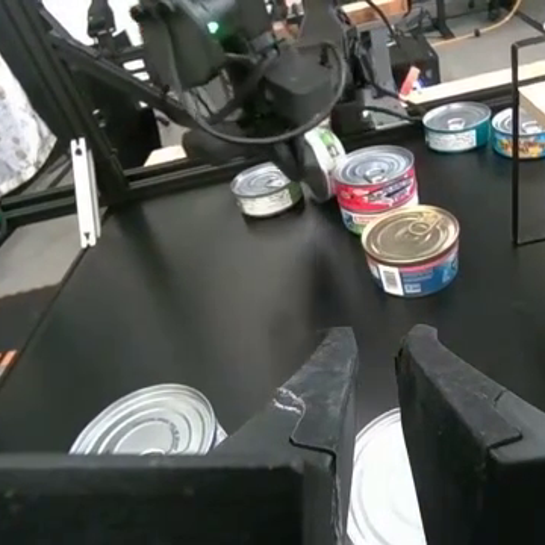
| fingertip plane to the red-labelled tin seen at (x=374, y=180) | 390 mm |
